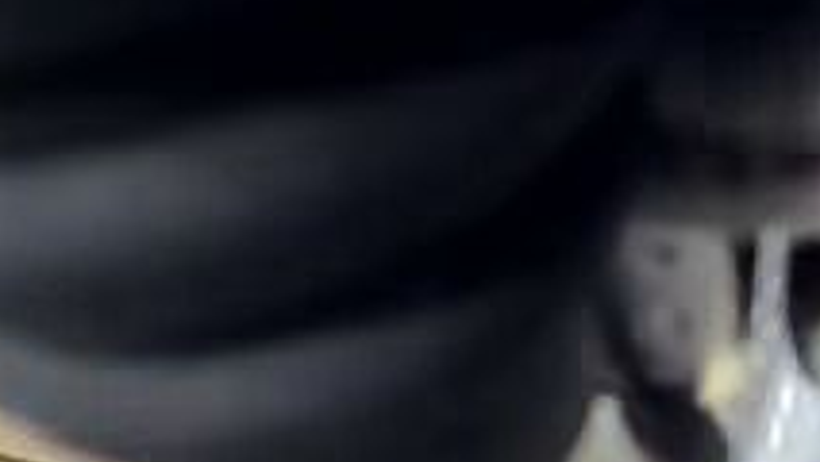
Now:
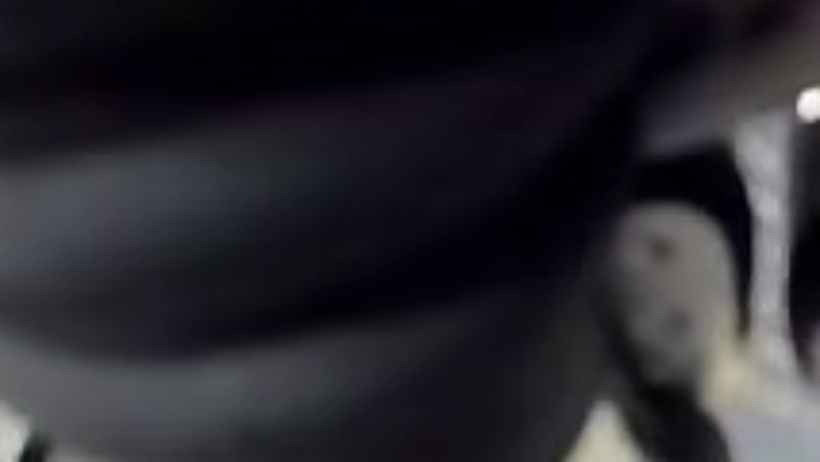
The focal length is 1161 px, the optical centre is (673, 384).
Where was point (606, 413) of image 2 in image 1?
on the gripper
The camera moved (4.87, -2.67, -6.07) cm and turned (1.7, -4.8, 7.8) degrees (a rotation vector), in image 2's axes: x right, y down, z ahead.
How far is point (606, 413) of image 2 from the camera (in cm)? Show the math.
Same point in image 1: it moves with the camera, so can't triangulate
Depth by eye ≈ 8.7 cm
